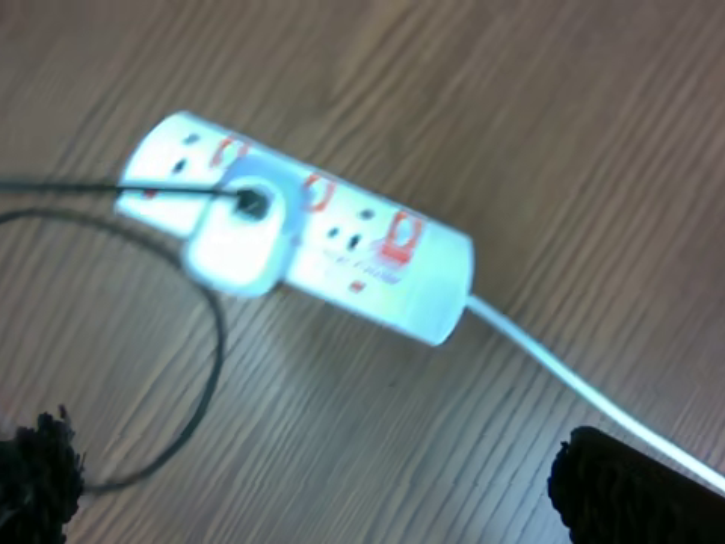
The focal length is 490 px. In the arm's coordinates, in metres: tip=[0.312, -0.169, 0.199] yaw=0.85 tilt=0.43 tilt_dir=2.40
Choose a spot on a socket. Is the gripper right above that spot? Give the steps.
Socket: pixel (357, 265)
Going straight down, the gripper lands at: (327, 326)
Error right in the picture: about 0.017 m
Error up in the picture: about 0.037 m
Picture right, in the arm's axes = (cos(yaw), sin(yaw)) = (cos(0.85), sin(0.85)) = (0.660, 0.751)
Picture up, in the arm's axes = (-sin(yaw), cos(yaw)) = (-0.751, 0.660)
Move = error right * picture right + error up * picture up = 0.017 * (0.660, 0.751) + 0.037 * (-0.751, 0.660) = (-0.017, 0.037) m
New position = tip + move = (0.312, -0.169) + (-0.017, 0.037) = (0.295, -0.132) m
Distance to move = sqrt((-0.017)^2 + 0.037^2) = 0.041 m
Lined up (within 0.02 m)? 0.041 >= 0.02, so no
